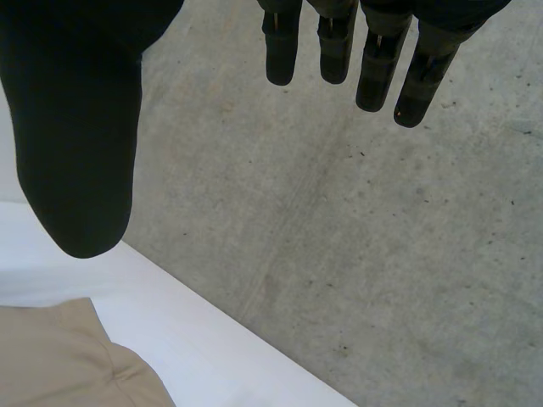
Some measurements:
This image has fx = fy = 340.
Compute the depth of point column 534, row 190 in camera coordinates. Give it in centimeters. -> Somewhere near 54.8 centimeters.
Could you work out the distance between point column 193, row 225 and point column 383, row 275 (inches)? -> Approximately 16.8 inches.
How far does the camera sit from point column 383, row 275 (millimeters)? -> Maybe 620 millimeters.
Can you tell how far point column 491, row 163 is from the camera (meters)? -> Somewhere near 0.575 meters.
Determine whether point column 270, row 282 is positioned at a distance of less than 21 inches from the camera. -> No.
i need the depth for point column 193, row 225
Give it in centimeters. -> Approximately 77.8 centimeters.
